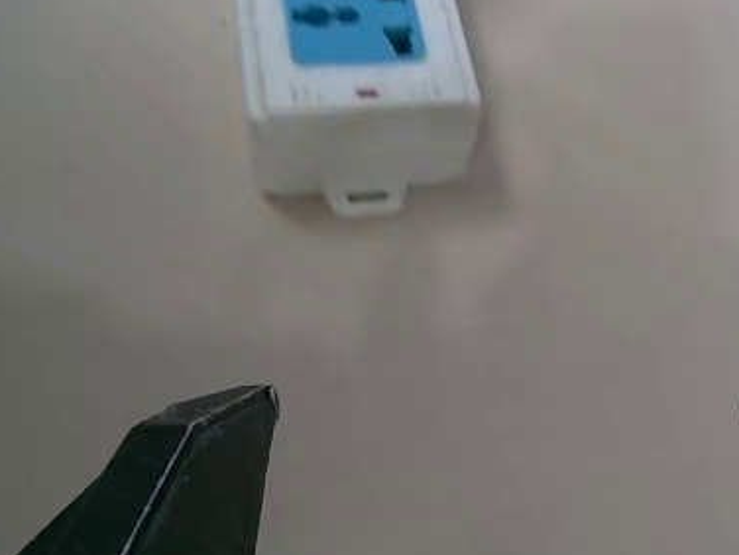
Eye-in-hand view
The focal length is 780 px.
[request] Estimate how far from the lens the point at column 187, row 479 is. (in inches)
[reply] 2.9 inches or so.
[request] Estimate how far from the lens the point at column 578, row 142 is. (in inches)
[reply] 8.9 inches or so.
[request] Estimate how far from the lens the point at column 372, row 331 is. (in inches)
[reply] 7.6 inches or so.
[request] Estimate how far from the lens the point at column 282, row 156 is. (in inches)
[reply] 7.6 inches or so.
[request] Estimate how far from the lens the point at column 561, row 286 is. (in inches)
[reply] 7.9 inches or so.
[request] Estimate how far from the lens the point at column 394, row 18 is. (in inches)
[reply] 7.8 inches or so.
